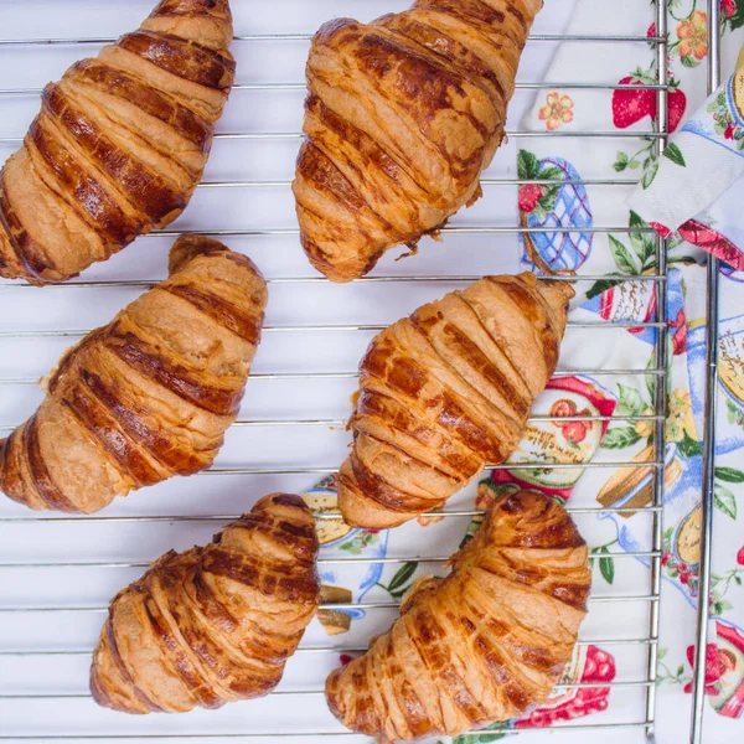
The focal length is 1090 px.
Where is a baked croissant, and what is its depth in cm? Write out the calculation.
Position in the image: (475, 630)
Edges: (368, 734), (577, 533)
Size in the image = √((577 - 368)² + (734 - 533)²) = 290 px
Actual size ≈ 13.5 cm
Distance from the camera = focal length × actual size / size in the image = 1090 × 13.5 / 290 = 50.7 cm
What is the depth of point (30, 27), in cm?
53.8
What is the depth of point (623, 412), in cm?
55.4
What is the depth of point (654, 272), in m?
0.55
